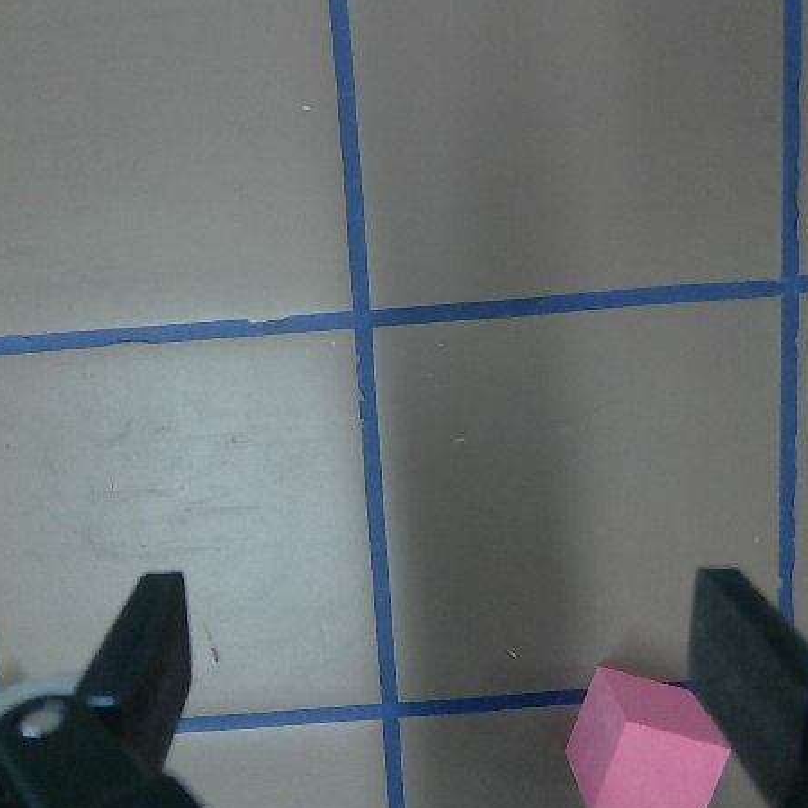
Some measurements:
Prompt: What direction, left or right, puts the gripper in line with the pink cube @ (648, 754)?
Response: Hmm, right.

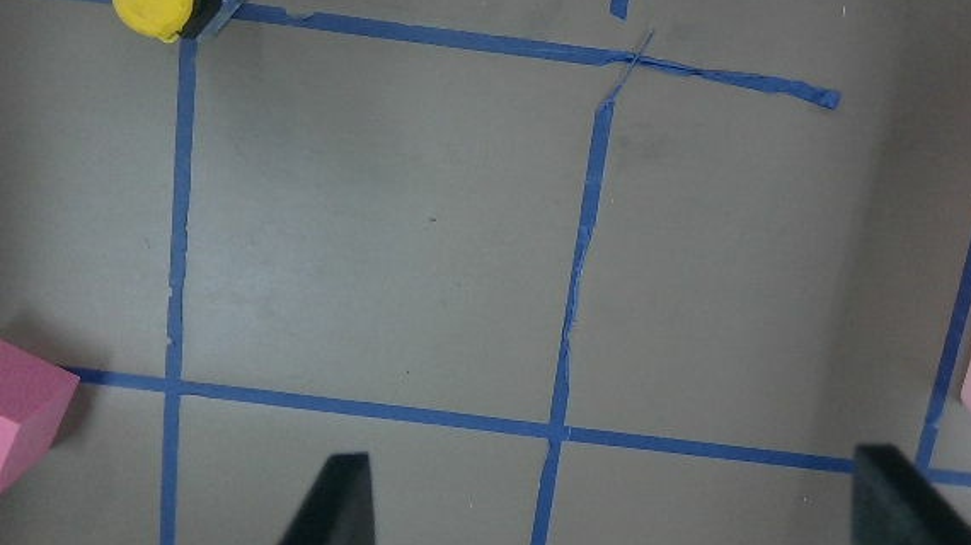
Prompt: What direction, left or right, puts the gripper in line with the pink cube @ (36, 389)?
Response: Hmm, left.

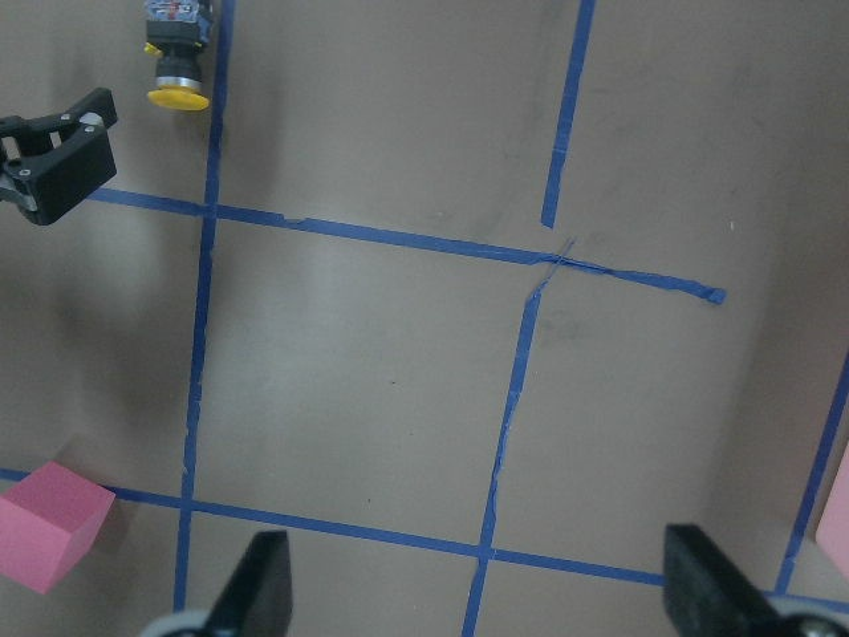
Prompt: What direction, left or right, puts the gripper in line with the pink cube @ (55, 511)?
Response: Hmm, left.

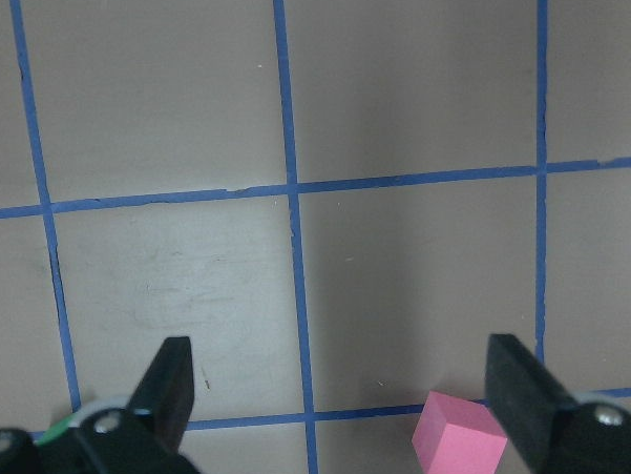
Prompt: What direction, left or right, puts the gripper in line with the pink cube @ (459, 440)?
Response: Hmm, right.

